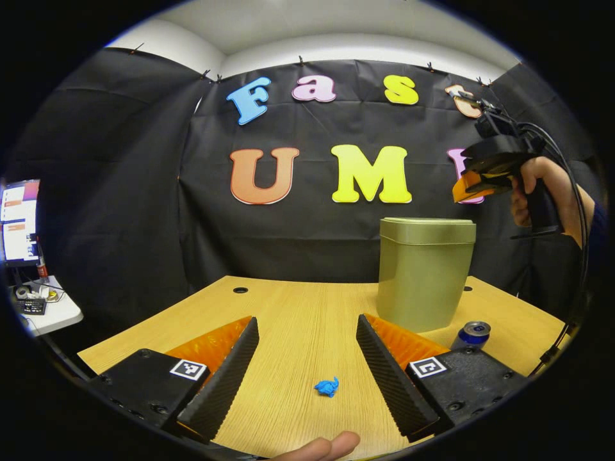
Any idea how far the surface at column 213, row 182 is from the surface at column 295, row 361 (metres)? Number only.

0.82

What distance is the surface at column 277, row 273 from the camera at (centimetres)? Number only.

78

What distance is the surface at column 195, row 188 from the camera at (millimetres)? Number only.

806

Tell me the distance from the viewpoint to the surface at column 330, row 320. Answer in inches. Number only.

18

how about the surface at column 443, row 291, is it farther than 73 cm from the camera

Nope

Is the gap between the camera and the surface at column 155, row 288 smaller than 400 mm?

Nope

